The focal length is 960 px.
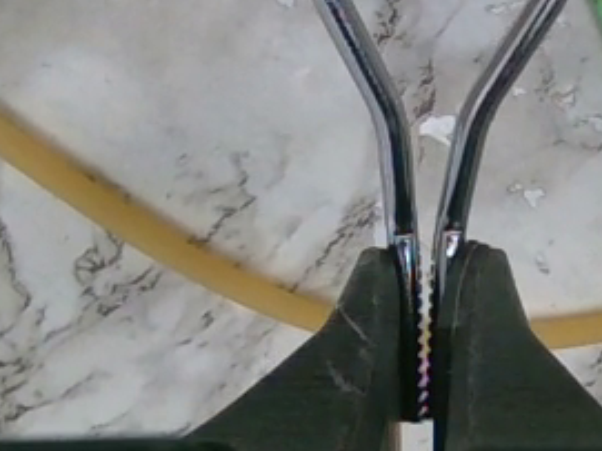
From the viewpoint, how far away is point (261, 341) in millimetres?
239

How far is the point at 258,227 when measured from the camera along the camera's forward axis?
22.6cm

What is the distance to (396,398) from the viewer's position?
88 mm

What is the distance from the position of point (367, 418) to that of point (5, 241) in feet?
0.538

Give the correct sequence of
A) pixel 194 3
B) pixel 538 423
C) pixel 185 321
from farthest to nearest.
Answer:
pixel 185 321 → pixel 194 3 → pixel 538 423

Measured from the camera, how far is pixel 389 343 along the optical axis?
104 millimetres

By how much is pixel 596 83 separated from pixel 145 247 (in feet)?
0.350

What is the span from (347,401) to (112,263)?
15.1cm

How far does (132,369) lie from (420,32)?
108mm

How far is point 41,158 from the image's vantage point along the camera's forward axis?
220 millimetres

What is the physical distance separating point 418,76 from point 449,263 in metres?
0.083

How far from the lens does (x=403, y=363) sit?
0.098m

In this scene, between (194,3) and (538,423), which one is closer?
(538,423)

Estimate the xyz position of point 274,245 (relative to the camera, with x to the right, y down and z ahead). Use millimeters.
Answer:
(-5, 4, 227)

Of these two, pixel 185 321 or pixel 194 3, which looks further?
pixel 185 321

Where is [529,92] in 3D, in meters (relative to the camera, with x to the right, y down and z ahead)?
(0.050, -0.029, 0.206)

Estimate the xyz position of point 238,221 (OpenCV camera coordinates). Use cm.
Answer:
(-1.3, -0.1, 22.5)

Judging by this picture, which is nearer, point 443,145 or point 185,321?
point 443,145

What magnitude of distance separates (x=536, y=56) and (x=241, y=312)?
0.092 meters

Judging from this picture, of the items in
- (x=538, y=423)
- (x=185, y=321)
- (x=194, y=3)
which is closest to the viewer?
(x=538, y=423)

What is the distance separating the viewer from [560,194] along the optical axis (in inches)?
8.53

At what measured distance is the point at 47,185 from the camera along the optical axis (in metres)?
0.221

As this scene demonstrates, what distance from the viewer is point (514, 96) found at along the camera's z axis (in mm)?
206
